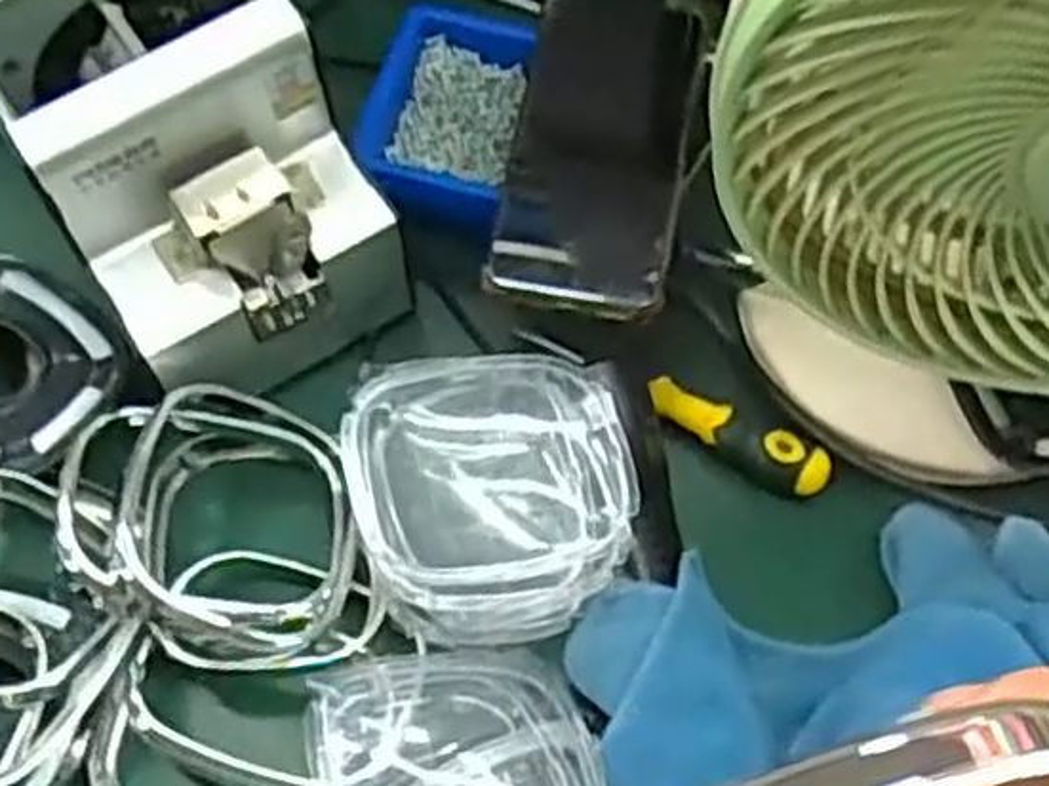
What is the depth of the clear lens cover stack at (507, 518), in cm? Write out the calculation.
Edge pixels: (348, 500), (641, 500)
True size ≈ 11.8 cm
Size in pixels = 641 − 348 = 293 px
Focal length ≈ 1310 px
Depth = focal length × true size / size in pixels = 1310 × 11.8 / 293 = 52.8 cm
